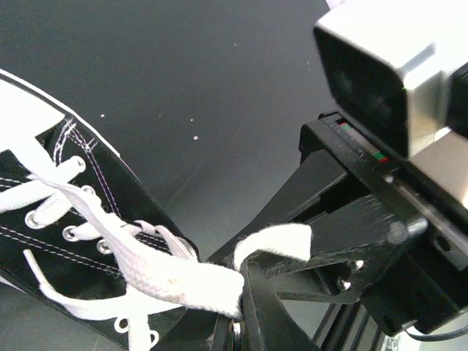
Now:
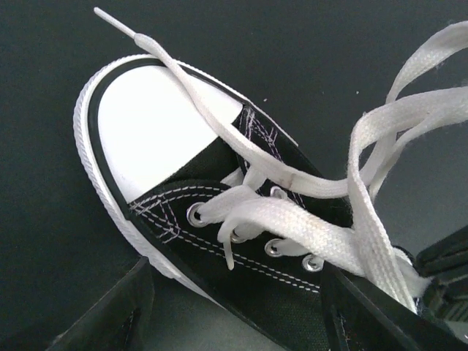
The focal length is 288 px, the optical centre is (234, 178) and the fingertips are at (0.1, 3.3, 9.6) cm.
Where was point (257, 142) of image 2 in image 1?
[72, 148]
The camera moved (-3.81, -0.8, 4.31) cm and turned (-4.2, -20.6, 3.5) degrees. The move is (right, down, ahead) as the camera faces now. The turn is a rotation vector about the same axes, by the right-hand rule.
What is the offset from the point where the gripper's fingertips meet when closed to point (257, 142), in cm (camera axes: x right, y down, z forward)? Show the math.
Same point in image 1: (72, 148)
Lens distortion: small
Corrected for the turn = (72, 148) rotated by (4.2, 20.6, -3.5) degrees = (187, 137)
Disparity in x = 187 - 257 = -70 px
Pixels from centre = 187 - 234 = -47 px
Depth = (focal length · move right - pixels from centre · move ahead) / disparity = (288 · (-3.81) - (-47) · 4.31) / (-70) = (-1097.28 - (-202.57)) / (-70) = -894.71 / (-70) = 12.8 cm
Right of the camera = (x - centre x) · depth / focal length = (257 - 234) · 12.8 / 288 = 1.0 cm
Down from the camera = (y - centre y) · depth / focal length = (142 - 178) · 12.8 / 288 = -1.6 cm
From the fingertips = (right, down, depth) - fingertips = (1.0, -1.6, 12.8) - (0.1, 3.3, 9.6) = (0.9, -4.9, 3.2) cm
Between the fingers? no
